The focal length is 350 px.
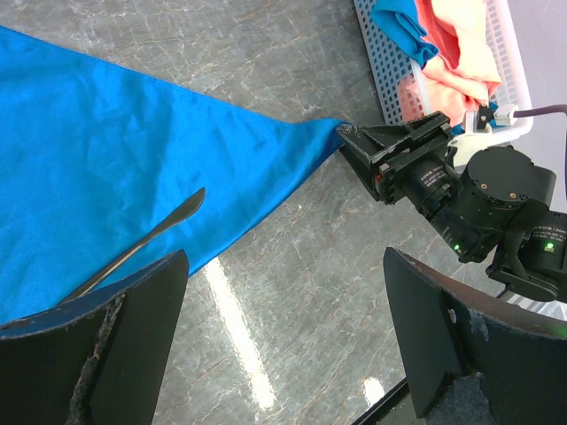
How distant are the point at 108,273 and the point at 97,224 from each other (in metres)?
0.05

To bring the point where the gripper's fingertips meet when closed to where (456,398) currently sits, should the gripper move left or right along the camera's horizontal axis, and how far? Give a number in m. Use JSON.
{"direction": "right", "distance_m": 0.043}

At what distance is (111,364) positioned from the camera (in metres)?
0.08

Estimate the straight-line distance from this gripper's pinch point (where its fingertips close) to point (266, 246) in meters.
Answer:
0.26

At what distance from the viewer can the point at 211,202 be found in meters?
0.38

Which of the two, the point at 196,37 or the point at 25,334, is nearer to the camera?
the point at 25,334

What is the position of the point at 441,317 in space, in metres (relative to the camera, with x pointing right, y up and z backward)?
(0.041, -0.028, -0.093)

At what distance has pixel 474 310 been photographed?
8.1 centimetres

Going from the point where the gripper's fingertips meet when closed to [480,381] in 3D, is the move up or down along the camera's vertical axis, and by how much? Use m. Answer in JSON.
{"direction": "down", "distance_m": 0.018}

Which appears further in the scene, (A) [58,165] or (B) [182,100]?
(B) [182,100]

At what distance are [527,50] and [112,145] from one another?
749 millimetres

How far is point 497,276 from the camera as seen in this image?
336 millimetres

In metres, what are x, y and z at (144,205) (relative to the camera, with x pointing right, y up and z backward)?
(-0.144, 0.008, -0.346)

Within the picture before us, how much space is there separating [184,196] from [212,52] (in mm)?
174

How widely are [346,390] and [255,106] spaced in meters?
0.38

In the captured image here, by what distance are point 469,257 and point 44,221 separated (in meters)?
0.41

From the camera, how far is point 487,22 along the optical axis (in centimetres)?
55.8

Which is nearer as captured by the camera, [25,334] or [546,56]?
[25,334]

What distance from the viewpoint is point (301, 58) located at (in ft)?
1.53

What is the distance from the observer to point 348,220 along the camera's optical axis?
18.72 inches

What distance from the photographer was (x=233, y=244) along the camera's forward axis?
39.1cm

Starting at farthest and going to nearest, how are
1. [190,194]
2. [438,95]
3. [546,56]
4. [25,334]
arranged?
[546,56], [438,95], [190,194], [25,334]

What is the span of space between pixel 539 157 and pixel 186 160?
70.3cm

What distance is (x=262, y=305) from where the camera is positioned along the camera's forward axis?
0.40 m

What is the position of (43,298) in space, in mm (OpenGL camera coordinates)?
(-212, -74, -297)

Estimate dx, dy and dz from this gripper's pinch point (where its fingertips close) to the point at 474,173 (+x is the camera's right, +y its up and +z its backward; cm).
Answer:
(15.8, 5.2, -14.1)

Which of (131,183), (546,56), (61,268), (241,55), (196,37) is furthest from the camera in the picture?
(546,56)
